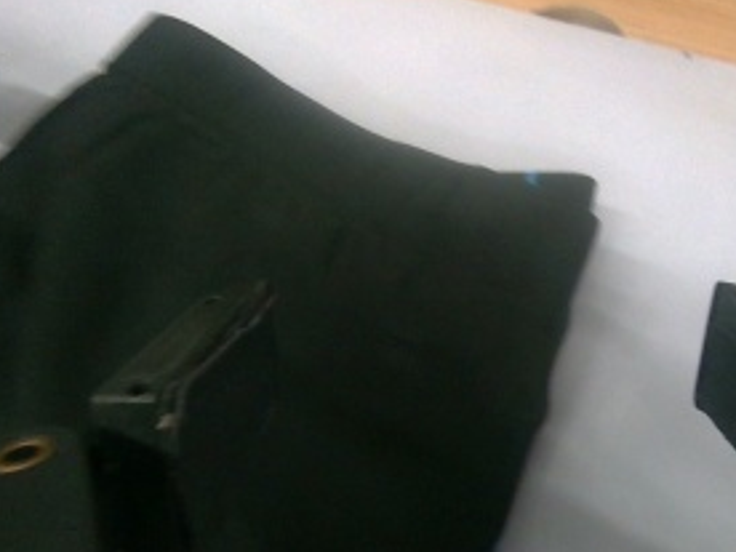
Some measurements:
| point (249, 420) depth from viewpoint (cm) | 9 |
| farther of point (449, 257) and point (233, 249) | point (233, 249) |
| point (62, 409)/point (684, 22) closer to camera | point (62, 409) |
| direct distance point (249, 420)–point (233, 249) (cm) | 9 |
| farther target (point (257, 316), point (486, 129)) | point (486, 129) |
| 3D distance between point (449, 257) and point (62, 409) (cm) | 10 |
| distance point (486, 129) to point (684, 22) (cm) | 12 |
